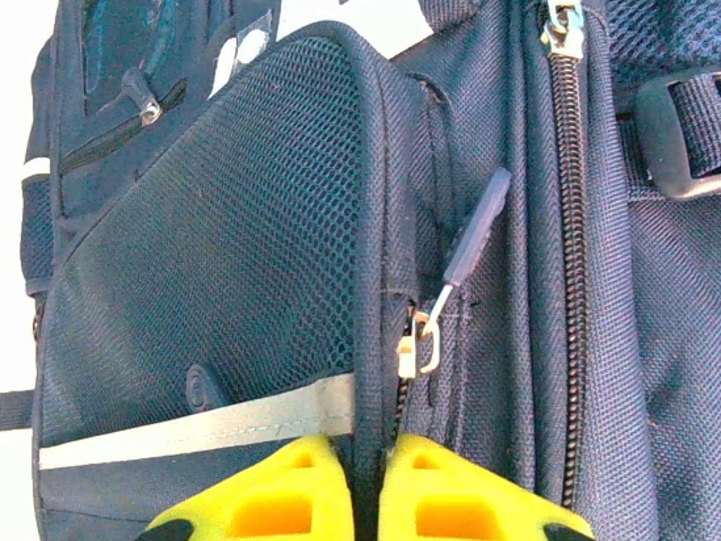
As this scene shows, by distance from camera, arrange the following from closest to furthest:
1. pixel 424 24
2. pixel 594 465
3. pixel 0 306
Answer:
pixel 594 465 → pixel 424 24 → pixel 0 306

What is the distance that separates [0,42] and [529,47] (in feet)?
1.342

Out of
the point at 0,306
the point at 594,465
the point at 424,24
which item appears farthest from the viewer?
the point at 0,306

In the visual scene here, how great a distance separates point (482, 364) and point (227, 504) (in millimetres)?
60

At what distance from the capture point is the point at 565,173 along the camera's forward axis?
10.7cm

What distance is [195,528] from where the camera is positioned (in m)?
0.061

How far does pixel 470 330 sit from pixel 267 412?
46mm

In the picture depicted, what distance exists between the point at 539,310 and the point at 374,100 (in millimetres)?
53

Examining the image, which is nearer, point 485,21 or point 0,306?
point 485,21

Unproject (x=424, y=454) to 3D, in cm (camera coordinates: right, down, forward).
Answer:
(1.0, 2.9, 8.0)

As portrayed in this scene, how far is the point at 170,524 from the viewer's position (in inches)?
2.43

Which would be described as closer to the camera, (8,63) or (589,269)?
(589,269)

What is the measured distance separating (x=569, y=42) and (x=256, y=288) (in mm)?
87

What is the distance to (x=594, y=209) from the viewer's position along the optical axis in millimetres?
107

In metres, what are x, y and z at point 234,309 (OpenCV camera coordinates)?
(-0.030, 0.009, 0.121)

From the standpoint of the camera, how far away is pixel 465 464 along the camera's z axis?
77 millimetres

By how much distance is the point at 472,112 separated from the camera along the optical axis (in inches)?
4.47

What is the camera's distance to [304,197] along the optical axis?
10.6cm

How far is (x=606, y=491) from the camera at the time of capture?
98mm

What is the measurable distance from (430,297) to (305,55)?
2.30 inches

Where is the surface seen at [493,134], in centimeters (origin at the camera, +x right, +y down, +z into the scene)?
(2.9, -3.0, 11.2)

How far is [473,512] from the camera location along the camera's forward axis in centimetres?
6.9

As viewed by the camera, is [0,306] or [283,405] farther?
[0,306]
